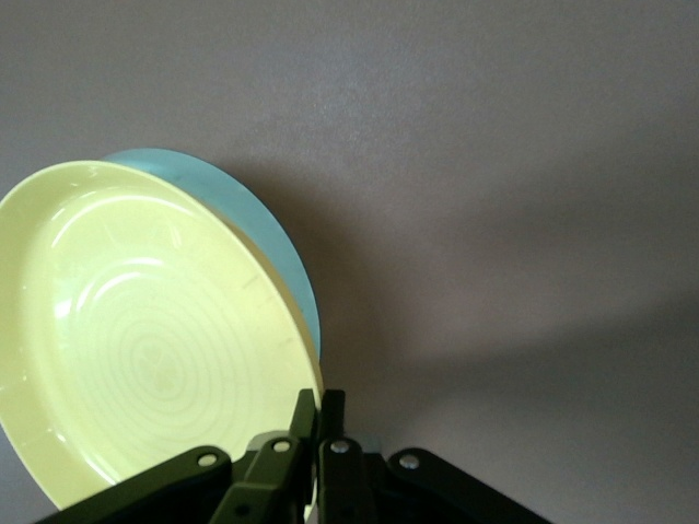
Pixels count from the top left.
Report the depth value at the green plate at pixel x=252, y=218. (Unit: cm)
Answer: approximately 19.4 cm
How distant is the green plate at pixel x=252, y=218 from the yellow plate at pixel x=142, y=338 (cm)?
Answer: approximately 8.1 cm
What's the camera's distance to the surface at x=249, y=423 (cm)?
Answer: approximately 19.0 cm
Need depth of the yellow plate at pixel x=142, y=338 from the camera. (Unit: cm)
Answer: approximately 20.5 cm
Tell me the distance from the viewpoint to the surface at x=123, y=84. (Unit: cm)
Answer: approximately 21.0 cm
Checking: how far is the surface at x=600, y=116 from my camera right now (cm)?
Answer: approximately 15.0 cm
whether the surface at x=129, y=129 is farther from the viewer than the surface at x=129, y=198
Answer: yep
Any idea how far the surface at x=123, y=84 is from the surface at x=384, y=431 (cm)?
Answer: approximately 21.5 cm
